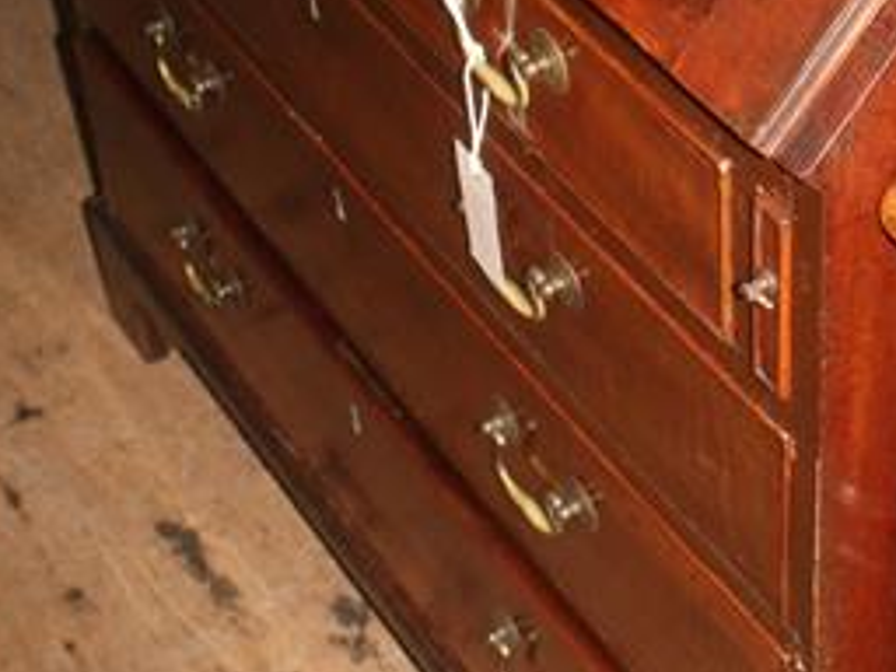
[request] quick check: the paper auction tag at (x=481, y=215) or the drawer at (x=449, y=568) closer to cam? Reply in plain English.
[reply] Pretty sure it's the paper auction tag.
[request] Guess the length of the paper auction tag at (x=481, y=215). Reply in plain English.
[reply] My estimate is 0.3 feet.
[request] Let me know the depth of the brass hardware at (x=516, y=47). Reply in plain English.
[reply] Roughly 6.8 feet.
